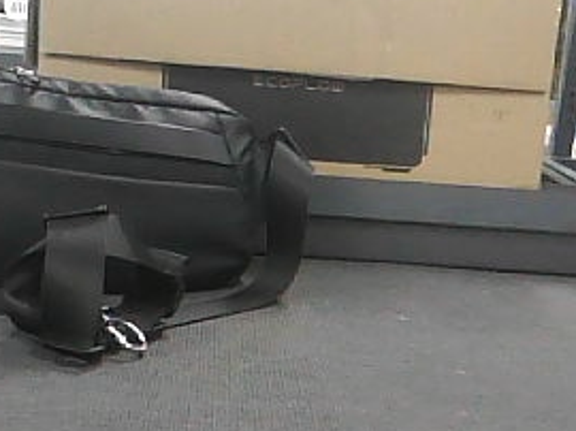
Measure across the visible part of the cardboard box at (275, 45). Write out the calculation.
Physical size: about 45.4 cm
Edge pixels: (32, 27), (553, 66)
Size in pixels = sqrt((553 - 32)^2 + (66 - 27)^2) = 522 px
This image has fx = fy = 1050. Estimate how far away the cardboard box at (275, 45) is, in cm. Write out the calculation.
Depth = focal length * physical size / size in pixels = 1050 * 45.4 / 522 = 91.3 cm
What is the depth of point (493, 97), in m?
0.927
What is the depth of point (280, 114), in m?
0.927
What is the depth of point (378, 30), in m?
0.909
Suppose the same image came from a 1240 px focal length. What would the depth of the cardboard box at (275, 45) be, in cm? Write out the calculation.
Depth = focal length * physical size / size in pixels = 1240 * 45.4 / 522 = 107.8 cm
